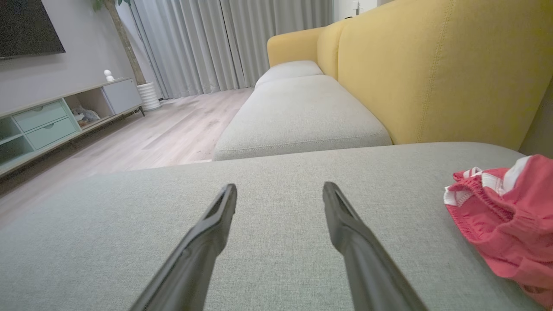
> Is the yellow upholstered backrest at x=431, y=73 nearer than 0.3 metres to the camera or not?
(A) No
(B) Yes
A
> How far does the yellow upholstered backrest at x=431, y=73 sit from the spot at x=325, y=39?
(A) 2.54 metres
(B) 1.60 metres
B
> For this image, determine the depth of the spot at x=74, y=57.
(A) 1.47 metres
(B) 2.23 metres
B
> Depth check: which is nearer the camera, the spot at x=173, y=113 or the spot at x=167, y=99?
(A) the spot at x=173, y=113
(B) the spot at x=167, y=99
A
